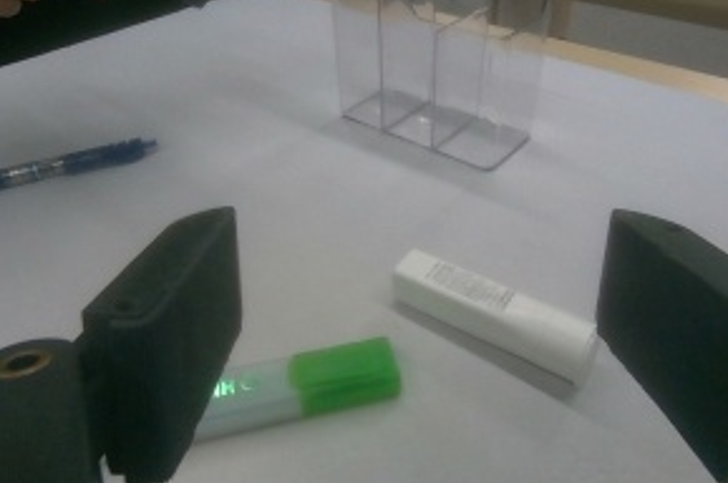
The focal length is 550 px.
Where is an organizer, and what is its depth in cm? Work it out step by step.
Position in the image: (449, 109)
Edge pixels: (337, 45), (538, 77)
Size in pixels = √((538 - 337)² + (77 - 45)²) = 204 px
Physical size ≈ 13.2 cm
Distance from the camera = focal length · physical size / size in pixels = 550 · 13.2 / 204 = 35.6 cm
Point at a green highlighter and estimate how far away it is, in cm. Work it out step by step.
Position in the image: (316, 383)
Edge pixels: (287, 360), (299, 417)
Size in pixels = √((299 - 287)² + (417 - 360)²) = 58 px
Physical size ≈ 2.1 cm
Distance from the camera = focal length · physical size / size in pixels = 550 · 2.1 / 58 = 19.9 cm
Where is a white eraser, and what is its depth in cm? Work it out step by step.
Position in the image: (527, 328)
Edge pixels: (399, 267), (593, 358)
Size in pixels = √((593 - 399)² + (358 - 267)²) = 214 px
Physical size ≈ 8.7 cm
Distance from the camera = focal length · physical size / size in pixels = 550 · 8.7 / 214 = 22.4 cm
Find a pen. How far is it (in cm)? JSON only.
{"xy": [124, 152], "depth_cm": 36.0}
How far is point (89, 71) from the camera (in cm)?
48.0
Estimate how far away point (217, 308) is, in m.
0.087
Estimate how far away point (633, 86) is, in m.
0.429
